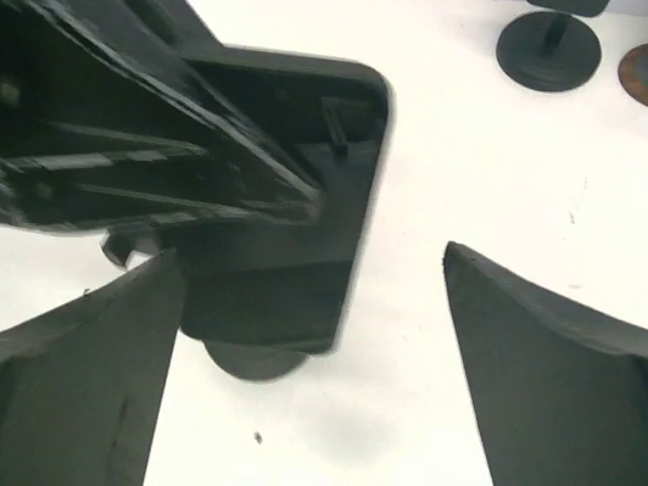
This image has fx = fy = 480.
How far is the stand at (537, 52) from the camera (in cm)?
50.7
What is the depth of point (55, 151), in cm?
12.1
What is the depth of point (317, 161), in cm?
13.7
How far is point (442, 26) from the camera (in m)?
0.58
